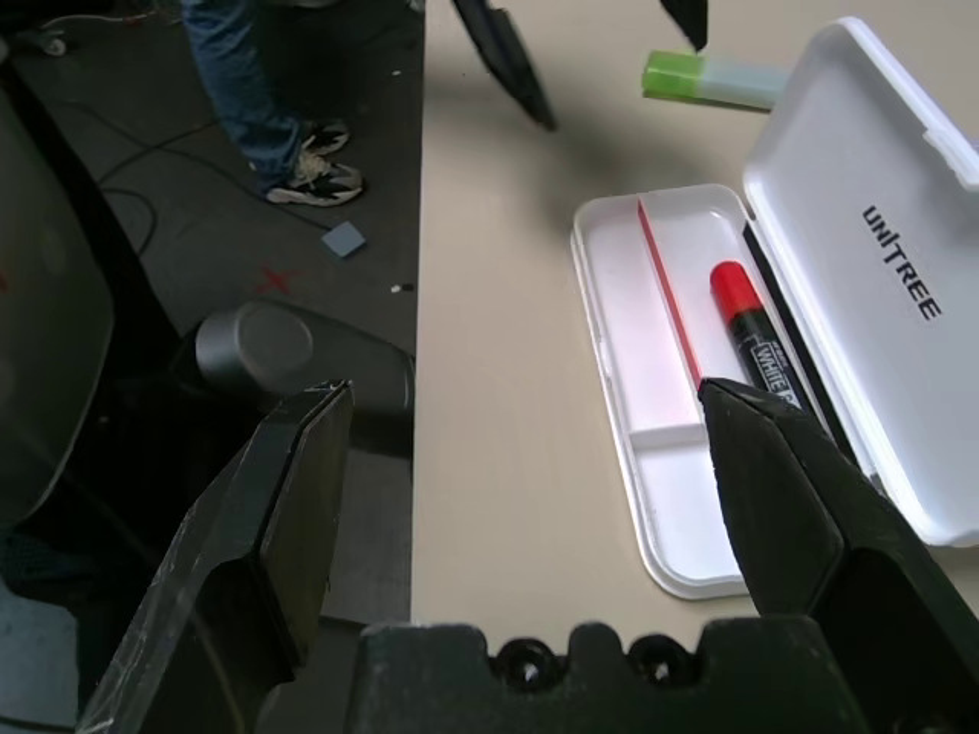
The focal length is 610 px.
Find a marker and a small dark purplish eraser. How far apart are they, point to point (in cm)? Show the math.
Marker: pixel (770, 370), depth: about 24.8 cm
Small dark purplish eraser: pixel (344, 237), depth: about 138.0 cm
Offset in the image plane: about 52.0 cm
Depth offset = 138.0 - 24.8 = 113.2 cm
Straight-line distance = sqrt(offset in the image plane^2 + depth offset^2) = sqrt(52.0^2 + 113.2^2) = 124.6 cm
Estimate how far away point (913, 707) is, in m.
0.069
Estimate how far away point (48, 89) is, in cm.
192.4
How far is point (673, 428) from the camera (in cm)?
24.5
